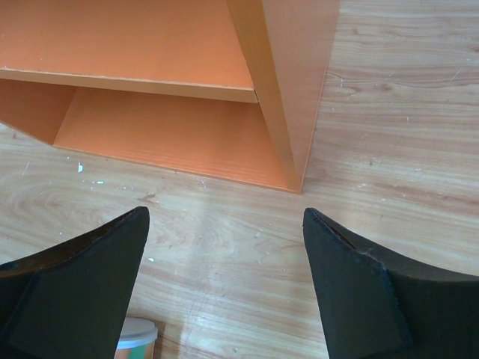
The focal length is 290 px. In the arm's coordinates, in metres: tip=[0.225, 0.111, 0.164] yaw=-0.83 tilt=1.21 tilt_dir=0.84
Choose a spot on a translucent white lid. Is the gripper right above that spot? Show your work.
Translucent white lid: at (138, 332)
Going straight down, the gripper lands at: (268, 246)
Error right in the picture: about -0.111 m
Error up in the picture: about -0.076 m
Picture right, in the arm's axes = (cos(yaw), sin(yaw)) = (cos(-0.83), sin(-0.83)) = (0.675, -0.738)
Picture up, in the arm's axes = (-sin(yaw), cos(yaw)) = (0.738, 0.675)
Move = error right * picture right + error up * picture up = -0.111 * (0.675, -0.738) + (-0.076) * (0.738, 0.675) = (-0.131, 0.031) m
Target = tip + move = (0.225, 0.111) + (-0.131, 0.031) = (0.094, 0.142) m
Length of the move = sqrt((-0.131)^2 + 0.031^2) = 0.135 m
Lined up (within 0.02 m)? 0.135 >= 0.02, so no
